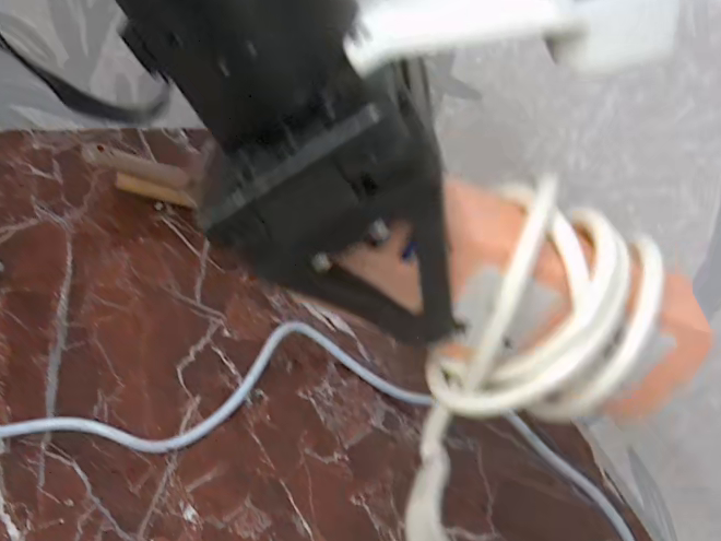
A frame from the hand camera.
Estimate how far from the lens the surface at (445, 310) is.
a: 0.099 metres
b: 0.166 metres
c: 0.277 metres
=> c
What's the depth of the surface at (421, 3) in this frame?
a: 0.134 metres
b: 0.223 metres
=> b
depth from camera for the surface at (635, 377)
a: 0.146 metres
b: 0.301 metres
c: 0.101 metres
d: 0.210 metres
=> b
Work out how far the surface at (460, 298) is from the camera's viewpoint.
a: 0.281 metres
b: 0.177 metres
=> a
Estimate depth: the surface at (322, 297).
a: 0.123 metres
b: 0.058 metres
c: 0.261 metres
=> c
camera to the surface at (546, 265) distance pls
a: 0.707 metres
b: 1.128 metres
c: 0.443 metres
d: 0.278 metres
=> d
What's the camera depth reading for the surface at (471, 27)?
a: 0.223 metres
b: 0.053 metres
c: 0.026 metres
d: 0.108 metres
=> a
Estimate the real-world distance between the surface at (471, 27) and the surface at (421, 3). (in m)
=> 0.015 metres
